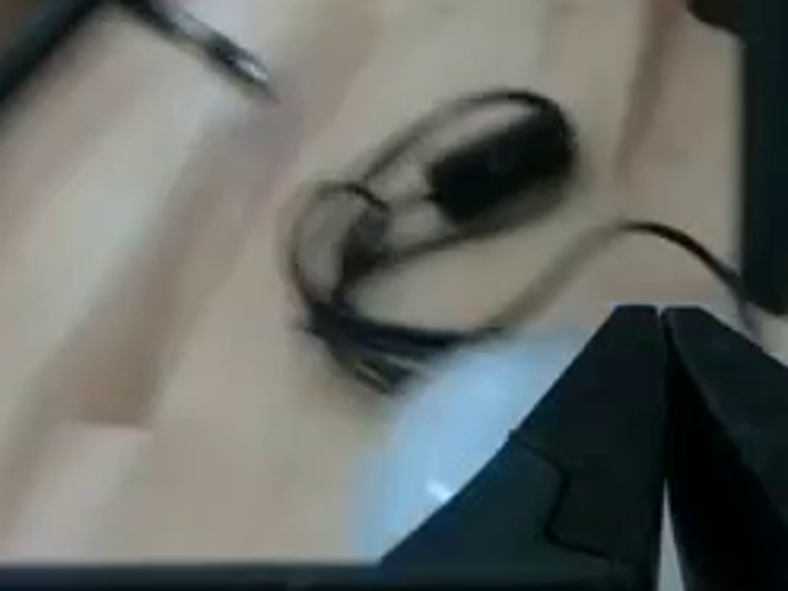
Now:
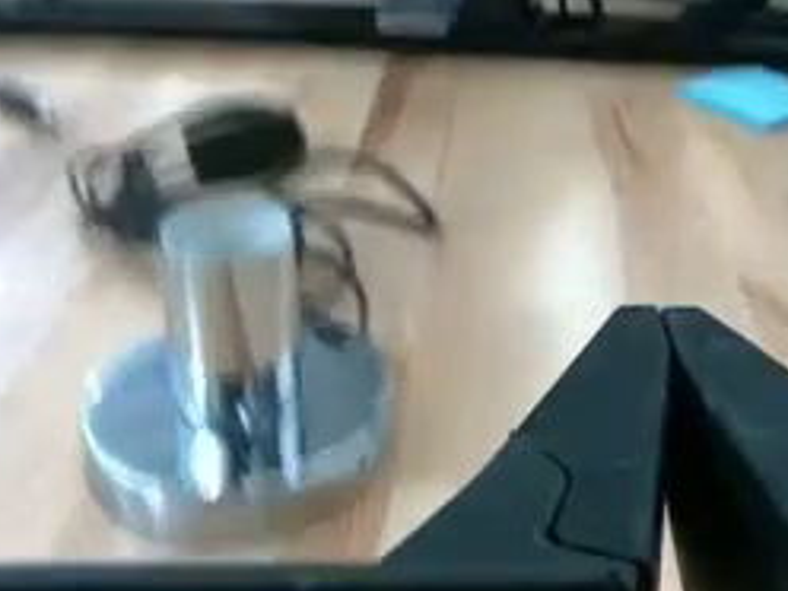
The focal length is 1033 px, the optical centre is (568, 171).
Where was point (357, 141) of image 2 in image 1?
[624, 114]
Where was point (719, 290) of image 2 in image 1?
out of view
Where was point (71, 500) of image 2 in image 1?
out of view
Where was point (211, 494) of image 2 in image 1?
out of view
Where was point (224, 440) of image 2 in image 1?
out of view
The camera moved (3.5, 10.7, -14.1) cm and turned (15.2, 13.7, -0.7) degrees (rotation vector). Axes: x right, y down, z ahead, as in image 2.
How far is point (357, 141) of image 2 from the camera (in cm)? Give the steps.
In image 1: (624, 114)
Lens distortion: small
With the camera's turn undone = (624, 114) rotated by (-15.2, -13.7, 0.7) degrees = (371, 393)
Shift in y = 393 - 141 = 252 px
Pixels from centre = 393 - 171 = 222 px
Depth = (focal length · move down - pixels from centre · move ahead) / shift = (1033 · 10.7 - 222 · (-14.1)) / 252 = (11053.1 - (-3130.2)) / 252 = 14183.3 / 252 = 56.3 cm
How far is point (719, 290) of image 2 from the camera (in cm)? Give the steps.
In image 1: out of view, so can't triangulate
Estimated depth ≈ 44.6 cm
